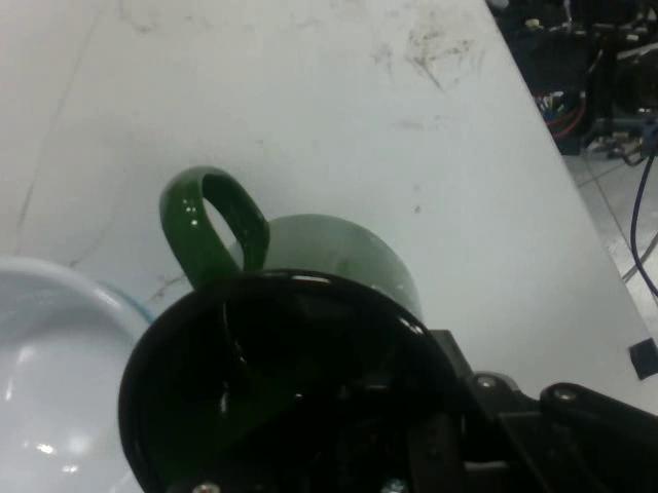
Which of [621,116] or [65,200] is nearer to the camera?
[65,200]

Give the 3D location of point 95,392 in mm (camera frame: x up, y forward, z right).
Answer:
(-77, 330, -123)

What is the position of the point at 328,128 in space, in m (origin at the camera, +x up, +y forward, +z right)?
(0.060, 0.316, -0.001)

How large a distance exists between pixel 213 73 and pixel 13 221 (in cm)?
13.1

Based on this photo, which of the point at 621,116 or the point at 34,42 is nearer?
the point at 34,42

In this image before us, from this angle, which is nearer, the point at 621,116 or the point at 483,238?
the point at 483,238

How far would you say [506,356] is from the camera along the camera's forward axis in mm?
319

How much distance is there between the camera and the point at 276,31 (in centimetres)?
31.3

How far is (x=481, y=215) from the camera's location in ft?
1.032

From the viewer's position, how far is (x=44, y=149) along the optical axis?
0.325 m

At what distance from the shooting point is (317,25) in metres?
0.312

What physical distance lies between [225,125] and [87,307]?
11.5cm

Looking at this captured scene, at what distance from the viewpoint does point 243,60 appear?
1.034 ft

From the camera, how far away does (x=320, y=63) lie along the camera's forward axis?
1.028 feet

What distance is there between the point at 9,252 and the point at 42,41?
11.1 cm

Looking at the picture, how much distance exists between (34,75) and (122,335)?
0.141 metres

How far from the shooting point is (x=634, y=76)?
2.030 ft

